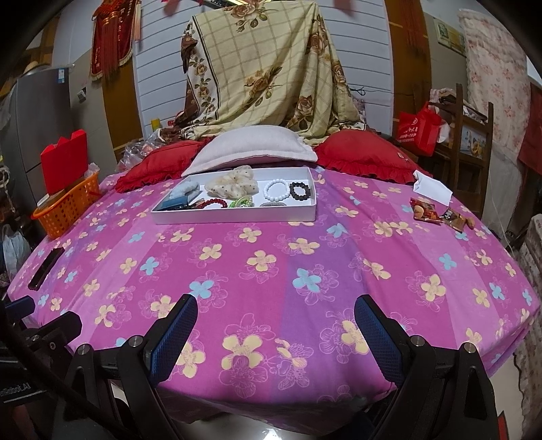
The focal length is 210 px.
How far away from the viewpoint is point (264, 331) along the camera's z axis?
0.207m

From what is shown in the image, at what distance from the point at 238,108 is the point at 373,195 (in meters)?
0.925

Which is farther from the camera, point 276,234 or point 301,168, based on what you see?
point 301,168

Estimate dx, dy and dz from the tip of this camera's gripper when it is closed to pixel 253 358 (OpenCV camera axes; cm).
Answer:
(-2.0, 8.0, 5.2)

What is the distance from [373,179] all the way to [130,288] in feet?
2.012

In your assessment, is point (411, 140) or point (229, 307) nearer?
point (229, 307)

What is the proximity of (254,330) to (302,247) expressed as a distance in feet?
0.488

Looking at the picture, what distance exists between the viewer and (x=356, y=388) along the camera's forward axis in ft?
0.476

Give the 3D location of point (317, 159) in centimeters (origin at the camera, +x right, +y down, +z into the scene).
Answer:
(14.2, -25.7, 61.7)

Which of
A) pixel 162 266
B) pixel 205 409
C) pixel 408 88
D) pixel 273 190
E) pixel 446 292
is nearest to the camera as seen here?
pixel 205 409

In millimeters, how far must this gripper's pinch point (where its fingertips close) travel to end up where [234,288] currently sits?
139

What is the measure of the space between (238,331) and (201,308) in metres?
0.058

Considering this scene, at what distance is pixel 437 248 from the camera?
278 mm

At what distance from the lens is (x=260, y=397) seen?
0.149 metres

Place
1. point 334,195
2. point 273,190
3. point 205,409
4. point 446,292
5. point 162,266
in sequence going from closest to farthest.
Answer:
1. point 205,409
2. point 446,292
3. point 162,266
4. point 334,195
5. point 273,190

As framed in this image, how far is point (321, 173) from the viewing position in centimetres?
55.0

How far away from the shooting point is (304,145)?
62.1cm

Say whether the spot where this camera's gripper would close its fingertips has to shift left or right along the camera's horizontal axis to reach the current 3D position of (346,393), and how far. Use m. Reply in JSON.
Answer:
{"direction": "right", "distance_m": 0.066}

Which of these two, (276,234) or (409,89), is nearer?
(276,234)

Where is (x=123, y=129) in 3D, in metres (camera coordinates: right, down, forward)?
(-1.127, -0.836, 1.110)

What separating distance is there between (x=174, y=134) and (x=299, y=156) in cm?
85.3

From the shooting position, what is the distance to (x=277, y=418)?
0.140m

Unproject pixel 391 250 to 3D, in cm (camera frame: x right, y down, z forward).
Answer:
(18.3, 1.5, 28.6)

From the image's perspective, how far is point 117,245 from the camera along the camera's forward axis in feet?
1.156

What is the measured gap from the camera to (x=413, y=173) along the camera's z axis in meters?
0.485

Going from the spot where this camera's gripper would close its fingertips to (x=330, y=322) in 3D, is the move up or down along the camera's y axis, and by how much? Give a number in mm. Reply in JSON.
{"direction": "down", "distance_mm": 51}

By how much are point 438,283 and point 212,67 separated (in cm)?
135.7
